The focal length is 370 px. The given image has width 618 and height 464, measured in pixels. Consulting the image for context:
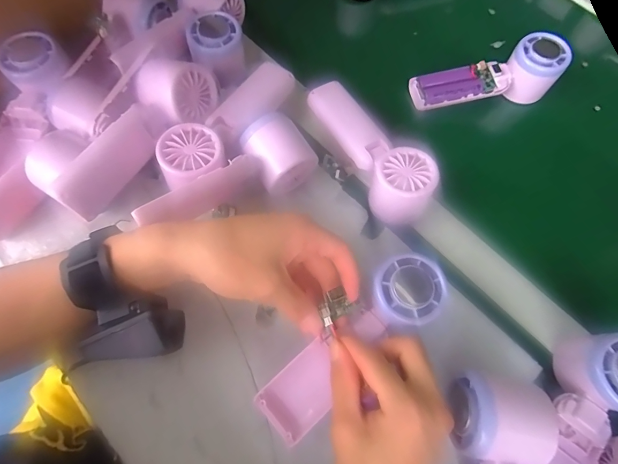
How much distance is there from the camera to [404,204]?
0.317 meters

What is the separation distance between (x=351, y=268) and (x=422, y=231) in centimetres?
13.1

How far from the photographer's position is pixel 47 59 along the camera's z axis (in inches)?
13.39

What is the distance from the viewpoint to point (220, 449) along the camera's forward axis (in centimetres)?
26.9

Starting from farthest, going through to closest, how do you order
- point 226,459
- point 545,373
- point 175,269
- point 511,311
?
point 511,311, point 545,373, point 226,459, point 175,269

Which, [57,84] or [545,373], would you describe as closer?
[545,373]

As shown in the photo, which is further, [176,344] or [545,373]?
[545,373]

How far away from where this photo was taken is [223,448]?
269 mm

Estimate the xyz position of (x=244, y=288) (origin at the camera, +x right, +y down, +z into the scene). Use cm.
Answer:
(-4.1, 3.6, 23.4)

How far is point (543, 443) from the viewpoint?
0.801ft

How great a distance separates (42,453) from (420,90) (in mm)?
531

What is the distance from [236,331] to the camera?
30.5 cm

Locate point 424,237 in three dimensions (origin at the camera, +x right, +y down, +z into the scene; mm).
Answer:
(117, 5, 370)

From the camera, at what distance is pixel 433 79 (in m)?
0.413

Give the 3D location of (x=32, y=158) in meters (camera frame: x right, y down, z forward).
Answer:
(-0.226, -0.060, 0.300)

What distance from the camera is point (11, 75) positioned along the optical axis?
335mm

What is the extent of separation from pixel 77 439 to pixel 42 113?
0.322m

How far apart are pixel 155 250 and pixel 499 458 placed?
26.8 cm

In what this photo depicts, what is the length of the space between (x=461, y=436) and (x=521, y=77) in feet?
1.229

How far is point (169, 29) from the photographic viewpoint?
1.222 feet

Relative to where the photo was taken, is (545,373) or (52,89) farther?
(52,89)

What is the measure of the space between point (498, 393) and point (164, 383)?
0.825 feet

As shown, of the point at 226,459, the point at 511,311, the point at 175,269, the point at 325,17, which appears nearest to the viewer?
the point at 175,269
